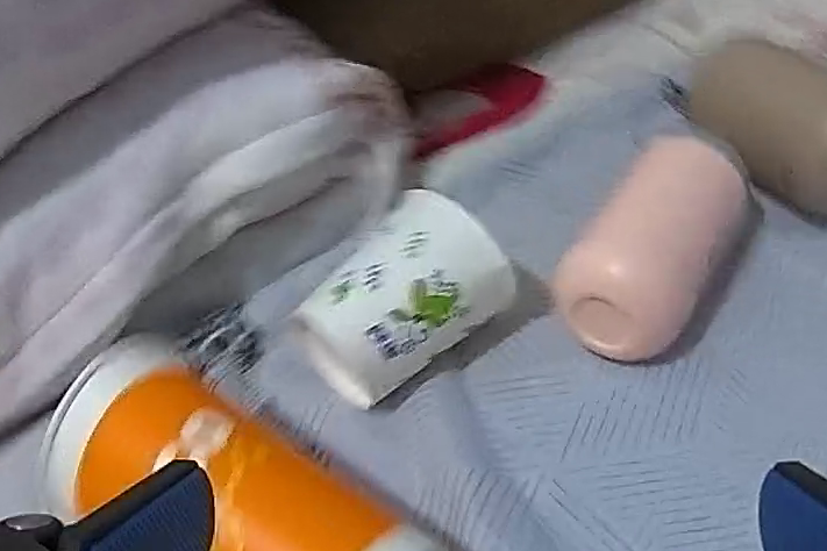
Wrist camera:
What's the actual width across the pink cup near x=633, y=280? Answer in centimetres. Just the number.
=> 5.7
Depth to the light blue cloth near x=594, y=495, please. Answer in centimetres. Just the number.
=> 32.6
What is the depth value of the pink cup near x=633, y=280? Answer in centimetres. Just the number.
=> 35.5
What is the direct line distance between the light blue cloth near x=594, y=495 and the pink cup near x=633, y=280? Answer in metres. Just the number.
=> 0.090
